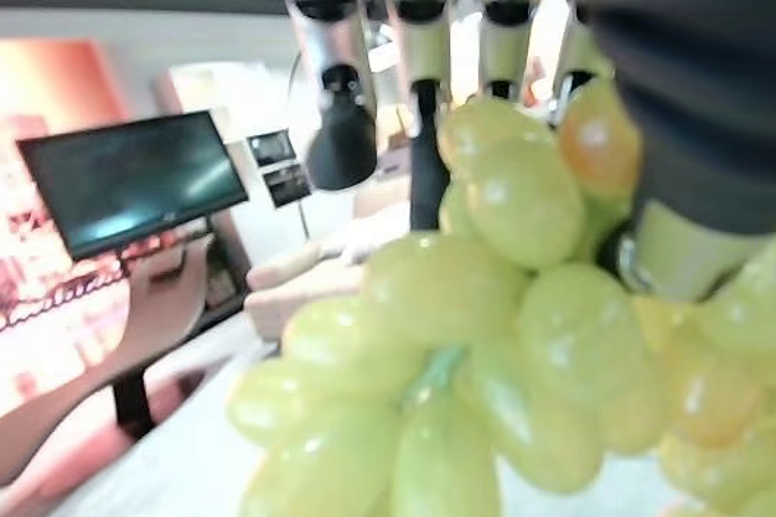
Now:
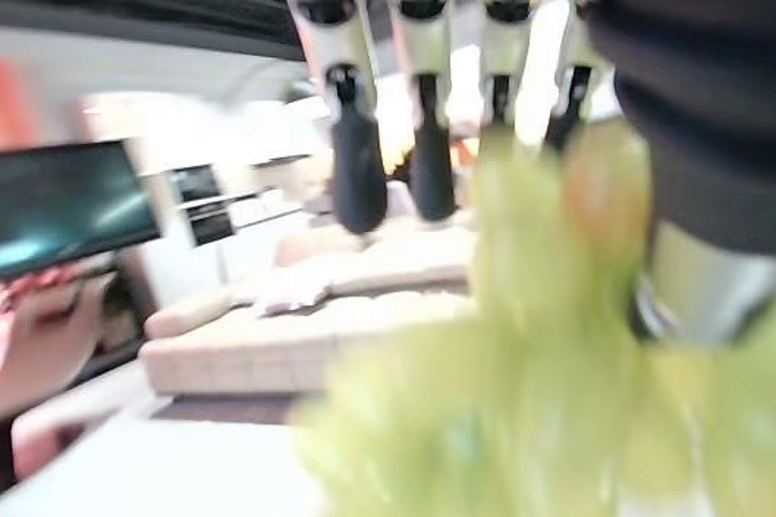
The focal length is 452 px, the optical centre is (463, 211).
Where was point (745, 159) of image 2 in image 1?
on the gripper
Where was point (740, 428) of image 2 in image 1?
out of view
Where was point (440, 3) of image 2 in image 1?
on the gripper
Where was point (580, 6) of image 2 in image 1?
on the gripper
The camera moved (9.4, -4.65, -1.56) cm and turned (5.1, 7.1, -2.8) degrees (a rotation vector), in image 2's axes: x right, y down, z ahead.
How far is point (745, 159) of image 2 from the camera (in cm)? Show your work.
Match in image 1: it moves with the camera, so can't triangulate
Depth by eye ~ 4.0 cm
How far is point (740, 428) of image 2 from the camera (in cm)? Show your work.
Match in image 1: out of view, so can't triangulate
Depth by eye ~ 8.2 cm
